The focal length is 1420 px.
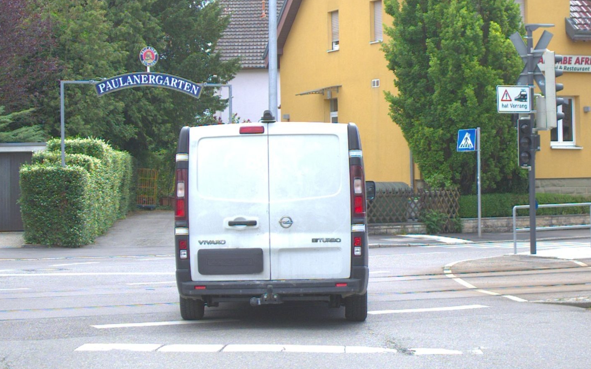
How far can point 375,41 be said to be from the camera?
147 feet

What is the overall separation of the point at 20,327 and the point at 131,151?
31.1 m

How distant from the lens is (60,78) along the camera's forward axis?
4663 cm

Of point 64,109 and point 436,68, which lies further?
point 64,109

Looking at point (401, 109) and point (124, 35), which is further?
point (124, 35)

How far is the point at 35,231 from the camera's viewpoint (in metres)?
38.9

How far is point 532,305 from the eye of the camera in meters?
16.2

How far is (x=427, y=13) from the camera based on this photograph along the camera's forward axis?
40809 mm

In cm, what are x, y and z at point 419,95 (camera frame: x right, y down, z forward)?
(354, -253, 4083)

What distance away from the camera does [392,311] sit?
15.4m

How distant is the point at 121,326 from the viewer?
538 inches

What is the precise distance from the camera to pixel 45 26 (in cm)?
4321

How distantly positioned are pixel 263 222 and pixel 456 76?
27.4m

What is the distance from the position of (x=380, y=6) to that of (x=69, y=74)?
10406 mm

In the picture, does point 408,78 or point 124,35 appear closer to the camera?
point 408,78

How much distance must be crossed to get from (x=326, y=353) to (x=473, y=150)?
2740 centimetres

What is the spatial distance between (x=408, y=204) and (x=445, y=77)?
3.75m

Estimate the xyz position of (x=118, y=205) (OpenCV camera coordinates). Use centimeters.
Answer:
(-490, 58, 3946)

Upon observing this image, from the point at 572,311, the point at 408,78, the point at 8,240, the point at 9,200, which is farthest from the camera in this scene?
the point at 408,78

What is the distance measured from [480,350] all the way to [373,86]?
3333 cm

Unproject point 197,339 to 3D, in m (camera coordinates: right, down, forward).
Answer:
(-0.88, 1.37, 12.65)

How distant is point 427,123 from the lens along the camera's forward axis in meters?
40.6

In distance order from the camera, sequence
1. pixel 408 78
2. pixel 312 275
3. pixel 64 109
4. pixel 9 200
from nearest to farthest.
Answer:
pixel 312 275
pixel 9 200
pixel 408 78
pixel 64 109
